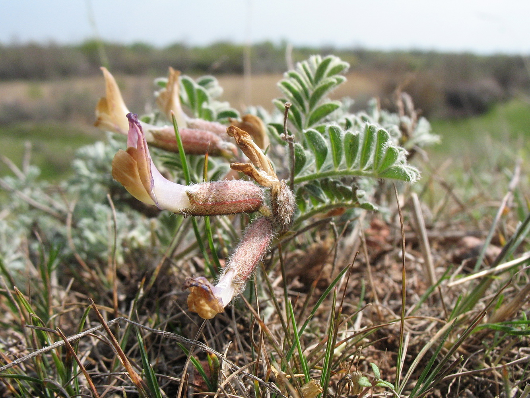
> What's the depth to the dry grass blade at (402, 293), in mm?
82 millimetres.
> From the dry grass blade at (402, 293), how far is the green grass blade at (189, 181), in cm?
3.9 centimetres.
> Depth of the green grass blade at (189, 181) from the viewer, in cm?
8.6 centimetres.
